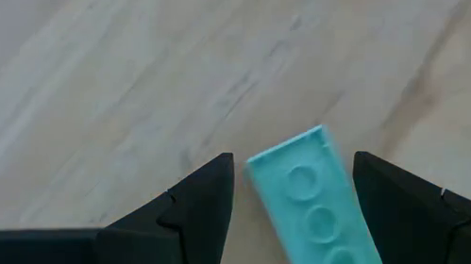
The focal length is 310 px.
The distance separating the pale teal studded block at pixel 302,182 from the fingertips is 1.2 cm.
